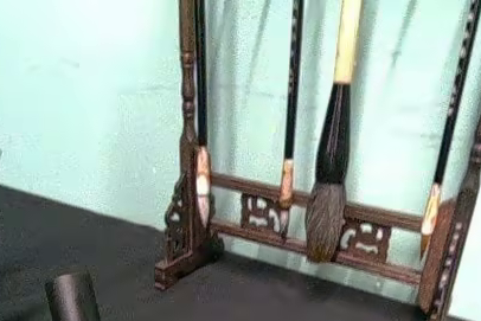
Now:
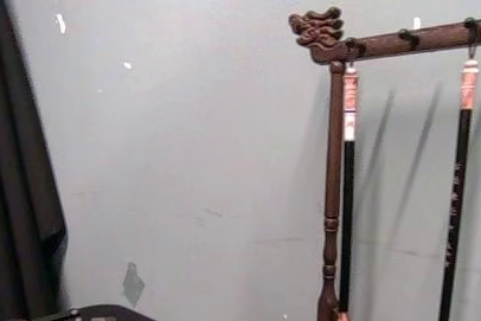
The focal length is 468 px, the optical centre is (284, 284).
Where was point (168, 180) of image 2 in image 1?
[12, 24]
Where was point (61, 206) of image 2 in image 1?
out of view
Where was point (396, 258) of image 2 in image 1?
[253, 101]
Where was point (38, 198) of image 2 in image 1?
out of view
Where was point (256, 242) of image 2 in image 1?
[118, 93]
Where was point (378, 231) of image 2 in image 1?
[236, 74]
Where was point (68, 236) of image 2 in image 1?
out of view
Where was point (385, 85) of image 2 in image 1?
out of view
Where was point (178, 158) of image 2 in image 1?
out of view
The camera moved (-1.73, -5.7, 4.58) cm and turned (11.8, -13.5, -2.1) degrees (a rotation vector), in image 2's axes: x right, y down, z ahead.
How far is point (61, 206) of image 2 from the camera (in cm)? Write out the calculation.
Match in image 1: out of view, so can't triangulate
Depth by eye ≈ 88.2 cm
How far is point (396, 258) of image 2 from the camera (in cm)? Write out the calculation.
Match in image 1: (253, 101)
Lens distortion: small
With the camera's turn undone = (253, 101) rotated by (-11.8, 13.5, 2.1) degrees = (368, 205)
Disparity in y = 205 - 258 = -53 px
Pixels from centre = 205 - 284 = -79 px
Depth = (focal length * move down - pixels from centre * move ahead) / disparity = (468 * (-5.7) - (-79) * 4.58) / (-53) = (-2667.6 - (-361.82)) / (-53) = -2305.78 / (-53) = 43.5 cm
